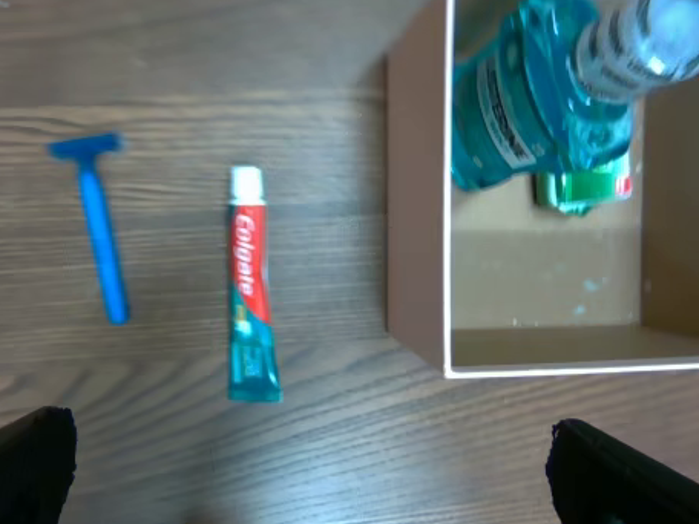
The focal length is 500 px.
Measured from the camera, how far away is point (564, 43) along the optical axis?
0.661 feet

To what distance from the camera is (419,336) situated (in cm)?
26.8

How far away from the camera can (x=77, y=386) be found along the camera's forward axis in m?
0.294

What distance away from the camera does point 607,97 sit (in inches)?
7.62

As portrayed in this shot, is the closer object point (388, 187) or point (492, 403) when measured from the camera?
point (388, 187)

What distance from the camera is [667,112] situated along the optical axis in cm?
33.6

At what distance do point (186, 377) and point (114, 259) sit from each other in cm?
8.6

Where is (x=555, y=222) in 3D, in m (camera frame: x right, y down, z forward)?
(0.139, -0.027, 0.349)

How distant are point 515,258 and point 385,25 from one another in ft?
0.577

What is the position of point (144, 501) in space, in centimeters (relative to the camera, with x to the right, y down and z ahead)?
(-13.0, 15.2, 30.5)

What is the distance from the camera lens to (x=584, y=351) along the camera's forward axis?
0.912 ft

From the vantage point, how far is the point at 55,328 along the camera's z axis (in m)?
0.290

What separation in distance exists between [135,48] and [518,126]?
227mm

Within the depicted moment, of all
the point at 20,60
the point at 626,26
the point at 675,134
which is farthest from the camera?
the point at 675,134

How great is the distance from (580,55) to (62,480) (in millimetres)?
210

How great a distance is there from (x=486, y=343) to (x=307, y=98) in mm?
186

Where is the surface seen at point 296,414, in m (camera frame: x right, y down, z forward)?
(-0.035, 0.099, 0.322)

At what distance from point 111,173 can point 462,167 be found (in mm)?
213

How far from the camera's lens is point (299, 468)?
0.324m

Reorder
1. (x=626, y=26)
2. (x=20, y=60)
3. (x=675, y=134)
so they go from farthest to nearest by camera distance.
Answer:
(x=675, y=134) > (x=20, y=60) > (x=626, y=26)

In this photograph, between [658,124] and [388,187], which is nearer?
[388,187]

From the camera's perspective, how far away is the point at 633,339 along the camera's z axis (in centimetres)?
31.6
